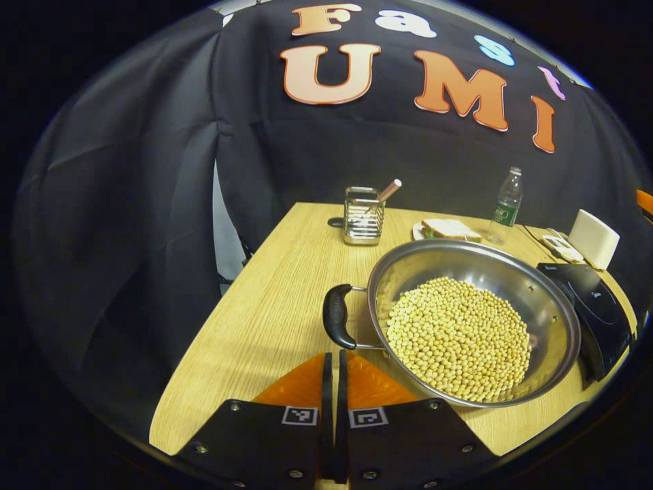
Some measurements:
how much further is the sandwich @ (450, 230) than the wooden table @ (279, 306) from the cam
Reply in plain English.
My estimate is 145 millimetres.
how much further is point (458, 105) than point (449, 354) from the cam
Reply in plain English.
My estimate is 283 millimetres.
how much further is point (392, 122) than point (387, 381) from the cam
Reply in plain English.
My estimate is 456 millimetres.
how much further is point (270, 168) than point (235, 308) from the cam
Reply in plain English.
My estimate is 474 millimetres.
What is the depth value of point (388, 179)? Reply in plain English.
I'd say 669 millimetres.
